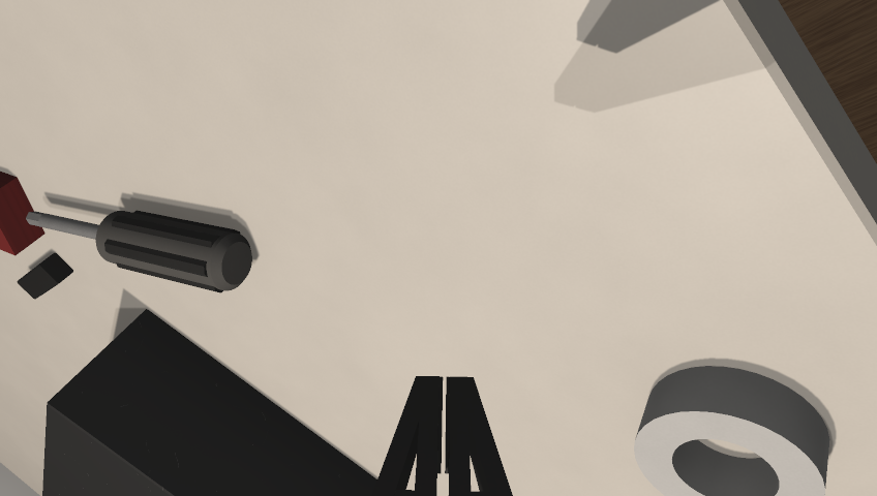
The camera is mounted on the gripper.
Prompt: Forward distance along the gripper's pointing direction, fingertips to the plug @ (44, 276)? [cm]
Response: about 22.6 cm

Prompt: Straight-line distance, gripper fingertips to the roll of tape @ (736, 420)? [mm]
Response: about 120 mm

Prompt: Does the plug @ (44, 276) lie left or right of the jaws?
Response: left

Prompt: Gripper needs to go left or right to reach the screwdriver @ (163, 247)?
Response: left

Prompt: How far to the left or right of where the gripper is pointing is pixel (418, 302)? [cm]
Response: 1.1 cm left

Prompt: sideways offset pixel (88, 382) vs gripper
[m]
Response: 0.173 m left

